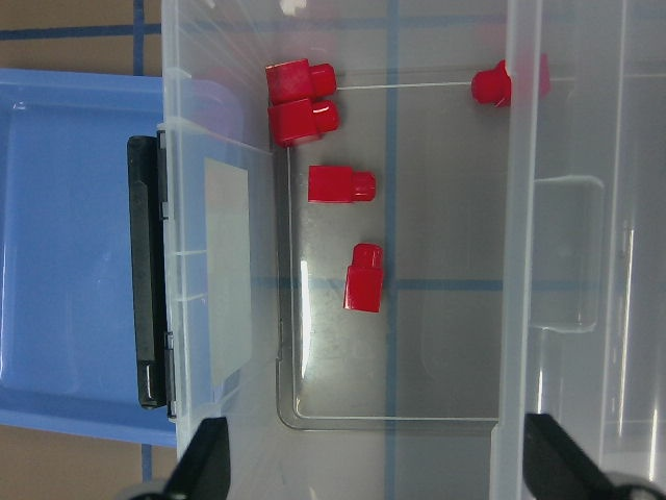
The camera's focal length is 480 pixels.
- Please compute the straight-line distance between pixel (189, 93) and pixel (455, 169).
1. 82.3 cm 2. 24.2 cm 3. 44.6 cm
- 2
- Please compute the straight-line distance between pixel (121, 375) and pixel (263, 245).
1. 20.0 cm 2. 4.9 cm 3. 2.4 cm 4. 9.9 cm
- 1
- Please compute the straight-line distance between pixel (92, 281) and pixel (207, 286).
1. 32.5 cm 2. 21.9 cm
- 2
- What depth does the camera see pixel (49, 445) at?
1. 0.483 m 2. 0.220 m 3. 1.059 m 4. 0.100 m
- 1
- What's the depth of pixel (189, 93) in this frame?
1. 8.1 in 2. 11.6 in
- 2
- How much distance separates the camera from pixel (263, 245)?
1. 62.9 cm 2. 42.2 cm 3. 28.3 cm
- 2
